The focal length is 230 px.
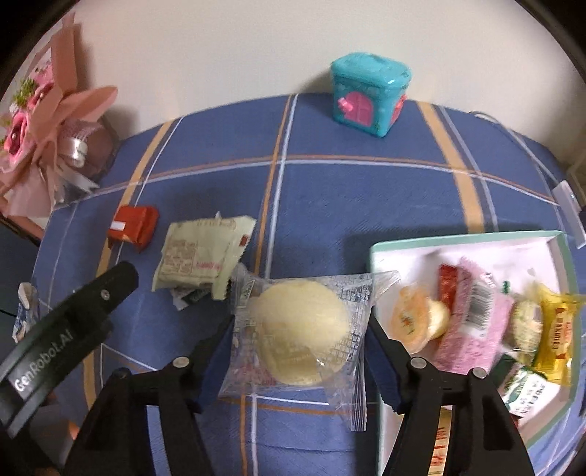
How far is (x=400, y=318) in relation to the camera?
142mm

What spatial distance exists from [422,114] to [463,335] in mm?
303

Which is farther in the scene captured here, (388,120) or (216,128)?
(216,128)

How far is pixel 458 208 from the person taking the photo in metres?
0.183

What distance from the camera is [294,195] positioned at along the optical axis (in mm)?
208

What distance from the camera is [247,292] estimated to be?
0.361 ft

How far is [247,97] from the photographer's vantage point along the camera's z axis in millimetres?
287

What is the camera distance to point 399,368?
6.9 centimetres

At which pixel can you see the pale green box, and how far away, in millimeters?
(377, 253), 156 millimeters

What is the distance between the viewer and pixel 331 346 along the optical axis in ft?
0.319

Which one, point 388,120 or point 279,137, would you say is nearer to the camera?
point 388,120

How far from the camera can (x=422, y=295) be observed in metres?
0.126

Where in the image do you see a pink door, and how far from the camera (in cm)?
[361, 108], 20.4 cm

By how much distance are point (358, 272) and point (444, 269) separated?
0.252 feet

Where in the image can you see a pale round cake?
[300, 330]

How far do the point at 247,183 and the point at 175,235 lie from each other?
0.094 meters

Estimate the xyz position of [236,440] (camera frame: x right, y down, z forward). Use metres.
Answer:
(-0.050, 0.153, 0.137)

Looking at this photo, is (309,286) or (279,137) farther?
(279,137)

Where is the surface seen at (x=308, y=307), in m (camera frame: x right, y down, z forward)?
(0.005, 0.023, 0.100)
